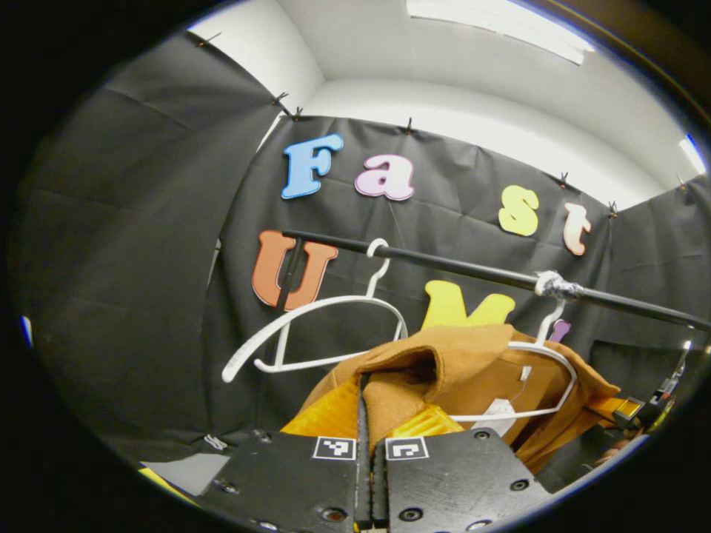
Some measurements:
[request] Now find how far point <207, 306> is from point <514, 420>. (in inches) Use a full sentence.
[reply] A string stretched from point <514, 420> to point <207, 306> would measure 36.9 in.
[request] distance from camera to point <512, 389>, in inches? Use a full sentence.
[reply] From where the picture was taken, point <512, 389> is about 6.6 in away.
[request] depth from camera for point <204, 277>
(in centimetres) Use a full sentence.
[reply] Along the camera's viewing axis, point <204, 277> is 69.6 cm out.
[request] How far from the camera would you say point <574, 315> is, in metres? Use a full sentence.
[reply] The camera sees point <574, 315> at a depth of 0.577 m.
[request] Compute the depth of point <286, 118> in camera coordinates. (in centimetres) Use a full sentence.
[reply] Point <286, 118> appears at a camera distance of 90.6 cm.
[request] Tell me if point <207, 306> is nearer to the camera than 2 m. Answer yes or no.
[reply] Yes.
